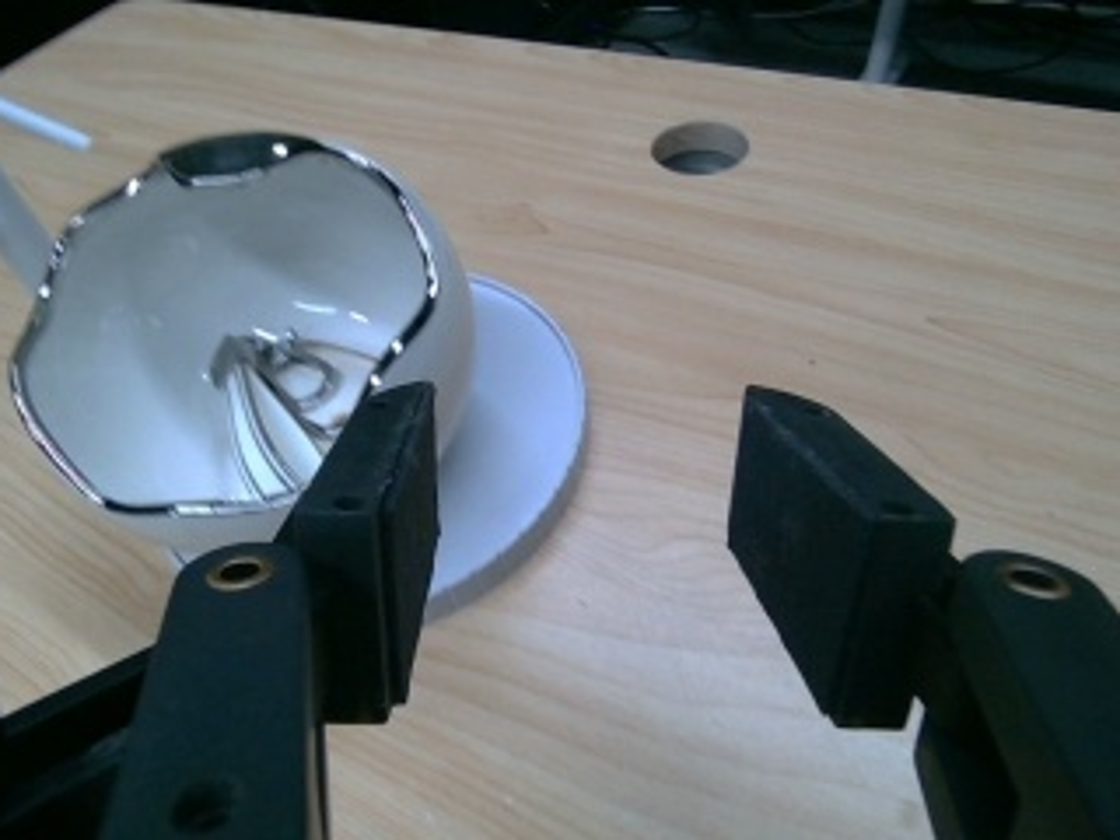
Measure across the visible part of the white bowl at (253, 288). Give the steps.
Physical size ≈ 12.8 cm
Edges: (33, 440), (442, 231)
Apparent size = √((442 - 33)² + (440 - 231)²) = 459 px
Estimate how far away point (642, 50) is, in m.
1.669
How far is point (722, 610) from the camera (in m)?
0.237
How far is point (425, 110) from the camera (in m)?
0.455
